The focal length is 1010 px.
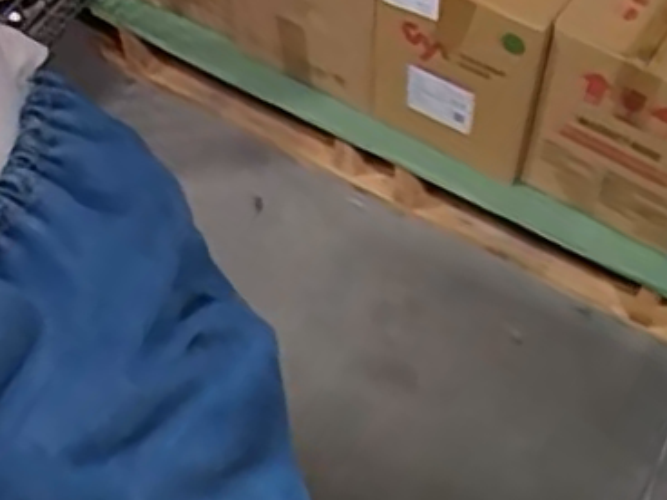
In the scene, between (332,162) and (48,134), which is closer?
(48,134)

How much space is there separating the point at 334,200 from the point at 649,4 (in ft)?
1.654

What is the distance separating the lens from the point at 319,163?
1.402 metres

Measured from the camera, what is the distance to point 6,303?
28.4 centimetres

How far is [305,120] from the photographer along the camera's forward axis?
4.540 ft

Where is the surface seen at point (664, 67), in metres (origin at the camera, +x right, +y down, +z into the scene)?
(0.352, -0.194, 1.038)

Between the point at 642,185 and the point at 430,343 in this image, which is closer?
the point at 642,185

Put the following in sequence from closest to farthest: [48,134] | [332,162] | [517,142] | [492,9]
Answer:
1. [48,134]
2. [492,9]
3. [517,142]
4. [332,162]

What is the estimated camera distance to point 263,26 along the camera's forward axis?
4.380 feet

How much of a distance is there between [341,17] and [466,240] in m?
0.346

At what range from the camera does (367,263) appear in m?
1.341

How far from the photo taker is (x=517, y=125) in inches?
47.11

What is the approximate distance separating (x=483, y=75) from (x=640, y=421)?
46.0 centimetres

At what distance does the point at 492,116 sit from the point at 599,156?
0.138 m

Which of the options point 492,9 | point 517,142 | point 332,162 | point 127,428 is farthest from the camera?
point 332,162

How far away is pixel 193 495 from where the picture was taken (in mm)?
330

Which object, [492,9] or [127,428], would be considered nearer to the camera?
[127,428]

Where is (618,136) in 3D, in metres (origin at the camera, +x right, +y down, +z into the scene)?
(0.326, -0.130, 1.123)

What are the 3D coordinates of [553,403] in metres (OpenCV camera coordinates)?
(0.273, 0.190, 1.229)

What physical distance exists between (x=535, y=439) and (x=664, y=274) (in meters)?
0.256

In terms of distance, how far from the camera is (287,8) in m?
1.279

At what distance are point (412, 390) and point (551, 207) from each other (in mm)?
286

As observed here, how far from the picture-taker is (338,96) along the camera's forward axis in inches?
52.14
